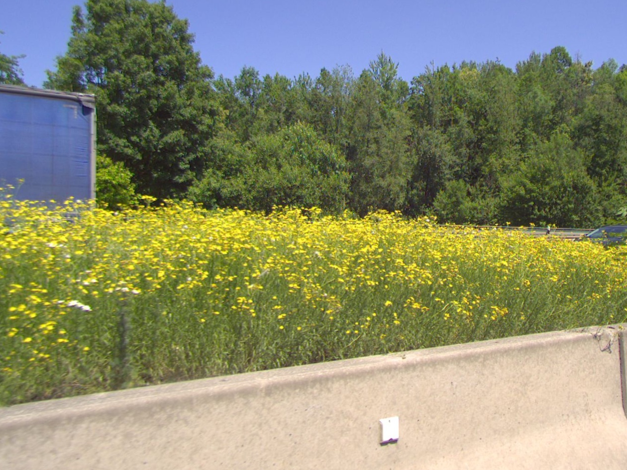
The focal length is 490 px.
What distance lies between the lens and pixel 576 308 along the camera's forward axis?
350cm

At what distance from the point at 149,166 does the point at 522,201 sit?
39.1 m

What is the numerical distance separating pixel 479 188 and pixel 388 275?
49.7 m

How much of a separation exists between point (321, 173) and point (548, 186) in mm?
25970

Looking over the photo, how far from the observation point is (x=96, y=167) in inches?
459

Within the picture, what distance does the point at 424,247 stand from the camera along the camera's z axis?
3238 millimetres

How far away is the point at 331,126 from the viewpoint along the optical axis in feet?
216

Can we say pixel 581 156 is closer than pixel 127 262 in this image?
No

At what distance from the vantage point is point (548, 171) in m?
42.6

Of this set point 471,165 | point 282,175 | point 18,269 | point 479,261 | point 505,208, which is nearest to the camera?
point 18,269

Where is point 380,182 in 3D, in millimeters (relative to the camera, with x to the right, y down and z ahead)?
(6816, -5119, 49194)

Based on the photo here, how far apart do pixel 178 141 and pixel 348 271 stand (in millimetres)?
22675

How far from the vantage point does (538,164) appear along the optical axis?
42.5 meters

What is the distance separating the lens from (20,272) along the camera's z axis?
7.08 feet

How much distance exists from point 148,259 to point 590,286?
3087mm

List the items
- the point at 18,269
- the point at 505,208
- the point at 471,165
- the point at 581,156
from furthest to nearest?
the point at 471,165 → the point at 581,156 → the point at 505,208 → the point at 18,269

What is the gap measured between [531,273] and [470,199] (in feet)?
150

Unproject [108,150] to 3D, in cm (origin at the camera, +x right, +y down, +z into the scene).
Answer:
(-473, -188, 1177)

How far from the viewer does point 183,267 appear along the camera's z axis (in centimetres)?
258

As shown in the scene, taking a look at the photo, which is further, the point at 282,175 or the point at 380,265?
the point at 282,175

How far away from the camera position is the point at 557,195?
1627 inches

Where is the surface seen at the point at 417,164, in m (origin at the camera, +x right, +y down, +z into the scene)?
(10.71, -6.93, 49.34)

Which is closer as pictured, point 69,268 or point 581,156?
point 69,268
